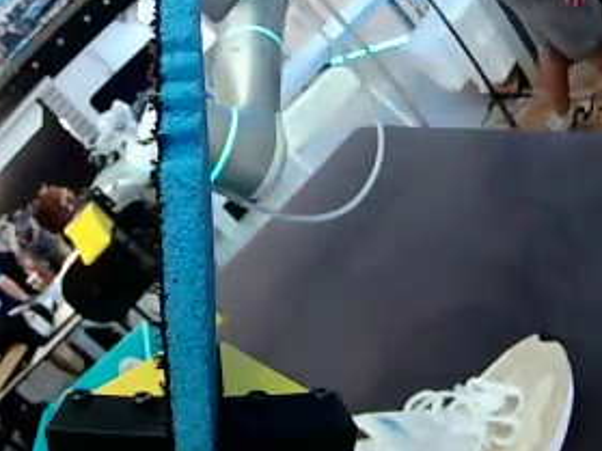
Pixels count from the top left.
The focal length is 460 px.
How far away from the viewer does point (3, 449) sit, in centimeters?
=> 215.4 cm
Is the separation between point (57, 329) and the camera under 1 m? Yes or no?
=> No
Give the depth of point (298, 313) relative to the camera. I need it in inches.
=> 29.4 in
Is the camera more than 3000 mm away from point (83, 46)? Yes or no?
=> Yes
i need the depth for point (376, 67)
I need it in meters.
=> 1.781 m
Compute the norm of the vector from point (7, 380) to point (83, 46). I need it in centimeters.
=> 544.3 cm
